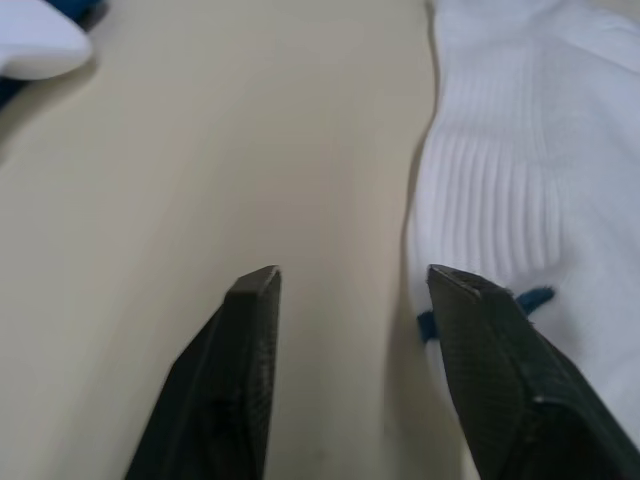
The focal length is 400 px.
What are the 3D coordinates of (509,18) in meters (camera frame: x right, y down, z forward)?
(0.090, -0.106, 0.187)

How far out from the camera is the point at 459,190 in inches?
5.15

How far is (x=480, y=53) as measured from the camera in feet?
0.56

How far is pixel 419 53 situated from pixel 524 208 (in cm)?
8.7

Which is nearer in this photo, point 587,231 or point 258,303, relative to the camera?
point 258,303

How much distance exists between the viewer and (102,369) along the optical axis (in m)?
0.10

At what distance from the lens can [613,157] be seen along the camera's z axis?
140 millimetres

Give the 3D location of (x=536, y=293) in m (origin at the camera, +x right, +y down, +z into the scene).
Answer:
(0.059, 0.014, 0.107)

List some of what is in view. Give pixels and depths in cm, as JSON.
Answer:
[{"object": "ribbed white sock", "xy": [520, 170], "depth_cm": 13.5}]

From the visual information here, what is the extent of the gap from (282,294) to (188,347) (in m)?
0.04

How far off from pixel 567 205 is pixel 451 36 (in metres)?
0.10

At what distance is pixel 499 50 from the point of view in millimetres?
173

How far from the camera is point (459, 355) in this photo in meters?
0.08

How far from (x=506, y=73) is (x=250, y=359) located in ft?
0.53

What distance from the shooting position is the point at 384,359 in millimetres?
104

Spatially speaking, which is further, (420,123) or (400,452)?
(420,123)

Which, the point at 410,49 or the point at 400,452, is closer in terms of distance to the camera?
the point at 400,452

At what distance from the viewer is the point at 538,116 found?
0.495ft
